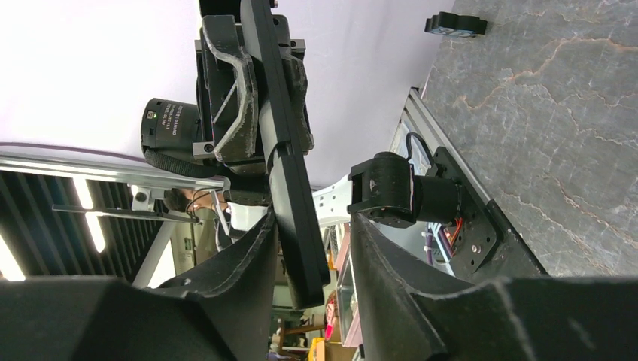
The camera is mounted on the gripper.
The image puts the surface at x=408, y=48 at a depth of 62cm.
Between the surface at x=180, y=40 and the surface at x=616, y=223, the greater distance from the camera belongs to the surface at x=180, y=40.
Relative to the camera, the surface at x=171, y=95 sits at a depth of 67cm.
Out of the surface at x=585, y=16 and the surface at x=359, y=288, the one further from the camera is the surface at x=585, y=16.
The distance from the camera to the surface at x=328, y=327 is 287cm.
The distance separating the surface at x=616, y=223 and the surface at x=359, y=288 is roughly 25cm.
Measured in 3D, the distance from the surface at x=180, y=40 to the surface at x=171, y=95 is 12cm.
